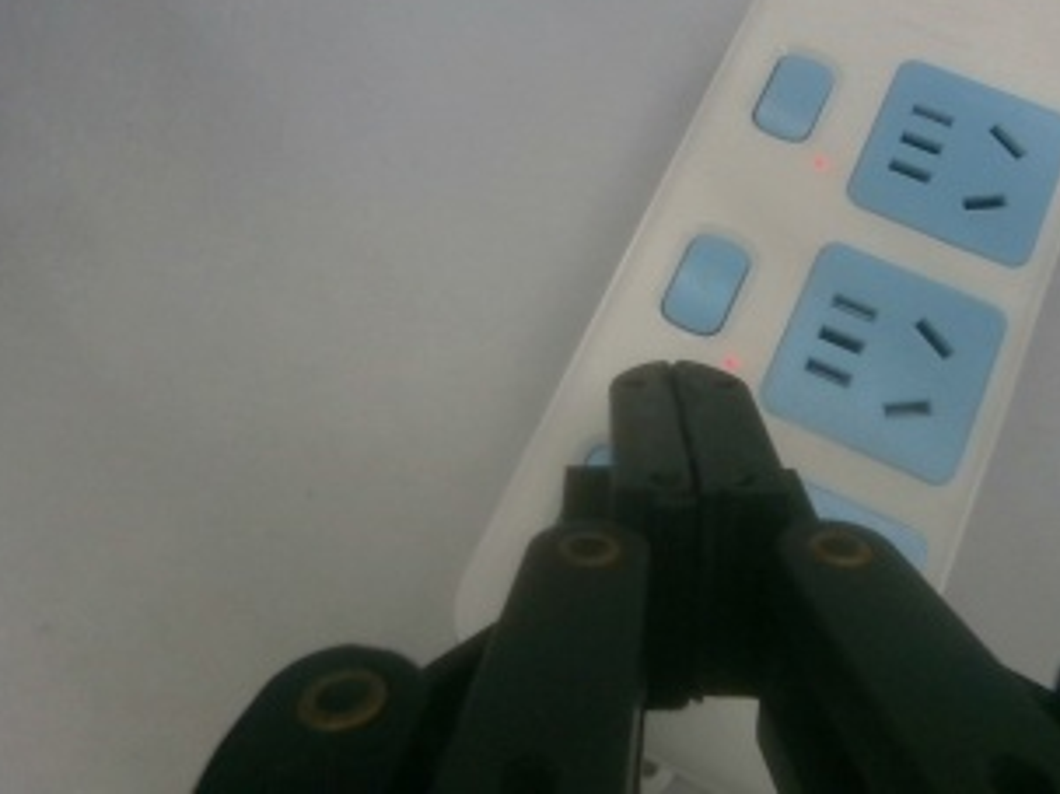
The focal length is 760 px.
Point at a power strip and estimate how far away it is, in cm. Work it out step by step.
Position in the image: (834, 271)
Opposite edges: (639, 238), (999, 418)
Apparent span = √((999 - 639)² + (418 - 238)²) = 402 px
Actual span ≈ 6.9 cm
Distance = focal length × actual span / apparent span = 760 × 6.9 / 402 = 13.0 cm
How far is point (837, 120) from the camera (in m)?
0.143
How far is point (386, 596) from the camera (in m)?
0.150
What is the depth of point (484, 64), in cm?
18.1
